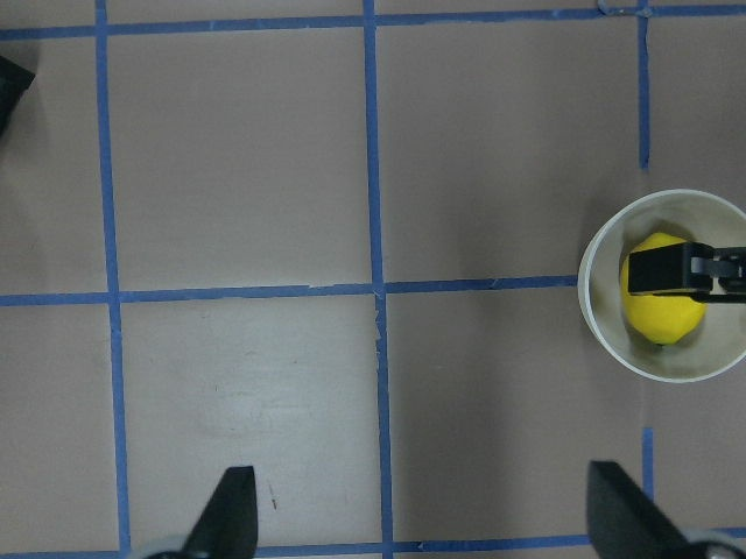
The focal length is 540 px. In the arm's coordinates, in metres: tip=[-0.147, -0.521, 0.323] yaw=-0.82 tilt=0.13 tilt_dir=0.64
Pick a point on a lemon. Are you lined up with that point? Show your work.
Lemon: at (659, 308)
Going straight down, the gripper lands at: (388, 350)
Offset right in the picture ≈ 0.217 m
Offset up in the picture ≈ 0.036 m
Picture right, in the arm's axes = (cos(yaw), sin(yaw)) = (cos(-0.82), sin(-0.82)) = (0.682, -0.731)
Picture up, in the arm's axes = (-sin(yaw), cos(yaw)) = (0.731, 0.682)
Move = offset right × picture right + offset up × picture up = 0.217 × (0.682, -0.731) + 0.036 × (0.731, 0.682) = (0.174, -0.134) m
Goal = tip + move = (-0.147, -0.521) + (0.174, -0.134) = (0.027, -0.655) m
Length of the move = √(0.174² + (-0.134)²) = 0.220 m
Lined up (within 0.02 m)? 0.220 ≥ 0.02, so no
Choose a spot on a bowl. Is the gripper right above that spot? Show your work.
Bowl: at (600, 338)
Going straight down, the gripper lands at: (388, 350)
Offset right in the picture ≈ 0.162 m
Offset up in the picture ≈ 0.013 m
Picture right, in the arm's axes = (cos(yaw), sin(yaw)) = (cos(-0.82), sin(-0.82)) = (0.682, -0.731)
Picture up, in the arm's axes = (-sin(yaw), cos(yaw)) = (0.731, 0.682)
Move = offset right × picture right + offset up × picture up = 0.162 × (0.682, -0.731) + 0.013 × (0.731, 0.682) = (0.120, -0.110) m
Goal = tip + move = (-0.147, -0.521) + (0.120, -0.110) = (-0.027, -0.631) m
Length of the move = √(0.120² + (-0.110)²) = 0.163 m
Lined up (within 0.02 m)? 0.163 ≥ 0.02, so no
